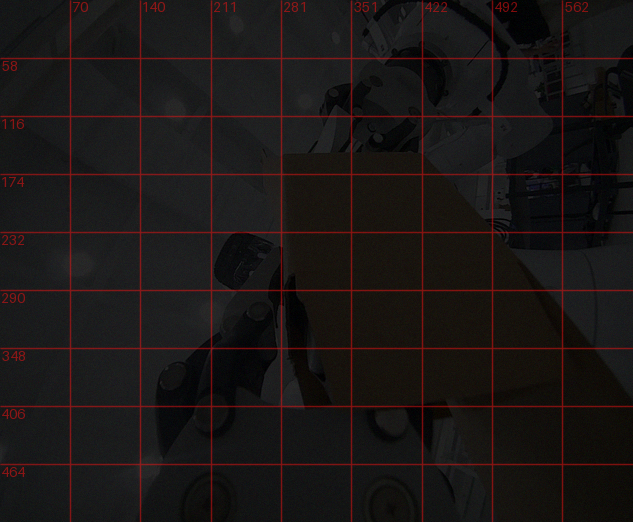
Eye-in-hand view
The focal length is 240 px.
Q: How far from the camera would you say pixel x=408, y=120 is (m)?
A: 0.16 meters
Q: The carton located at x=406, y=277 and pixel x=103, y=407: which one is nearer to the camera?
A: the carton located at x=406, y=277
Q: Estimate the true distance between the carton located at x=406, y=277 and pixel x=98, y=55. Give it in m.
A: 5.54 meters
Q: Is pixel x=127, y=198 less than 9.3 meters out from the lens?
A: yes
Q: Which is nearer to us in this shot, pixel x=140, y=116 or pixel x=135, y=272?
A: pixel x=140, y=116
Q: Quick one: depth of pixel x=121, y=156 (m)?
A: 3.45 meters
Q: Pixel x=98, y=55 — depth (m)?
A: 3.32 meters
